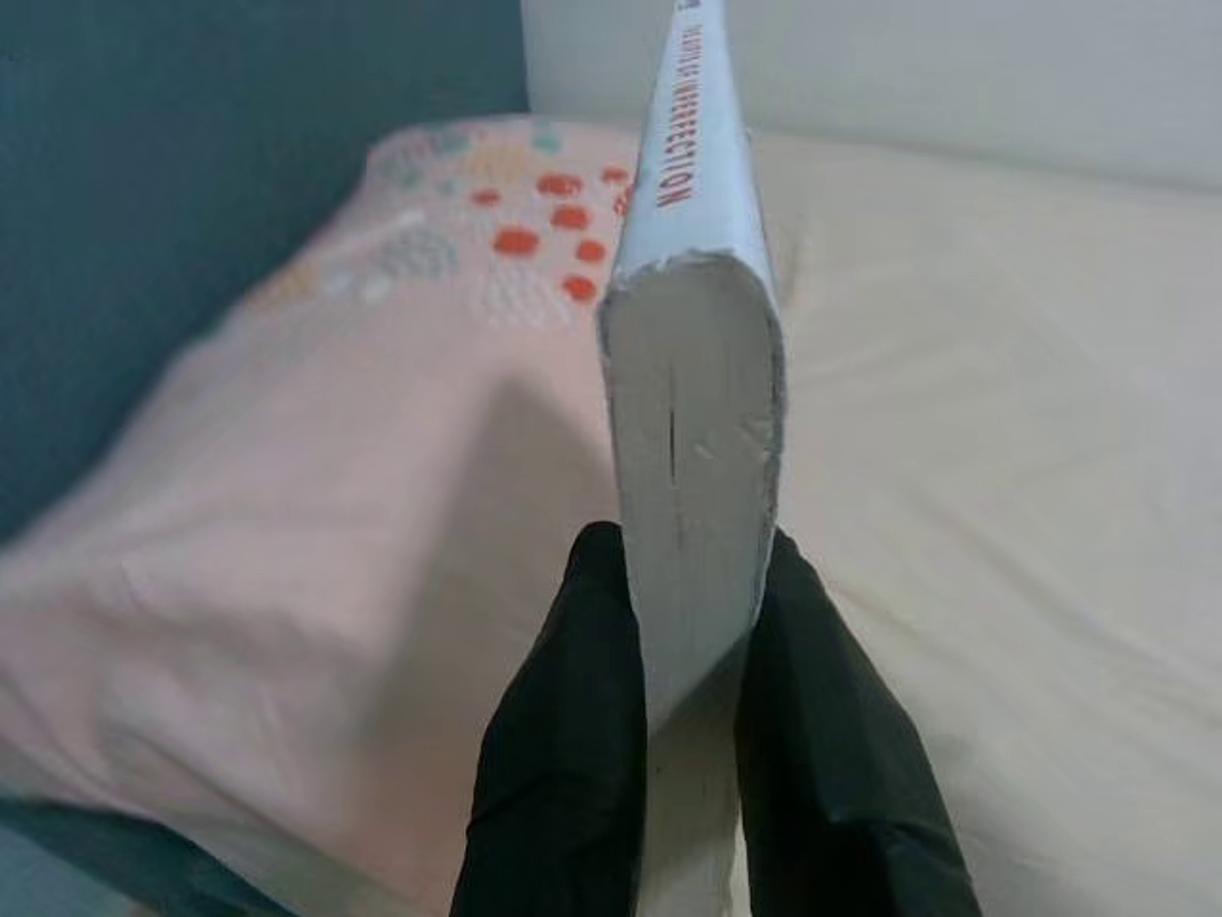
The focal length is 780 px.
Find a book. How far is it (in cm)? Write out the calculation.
Pixel: (690, 323)
Opposite edges: (616, 464), (780, 452)
Apparent span = √((780 - 616)² + (464 - 452)²) = 164 px
True span ≈ 1.4 cm
Depth = focal length · true span / apparent span = 780 · 1.4 / 164 = 6.7 cm
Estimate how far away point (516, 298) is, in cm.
45.2
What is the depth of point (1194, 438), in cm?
56.2
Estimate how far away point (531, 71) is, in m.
0.934
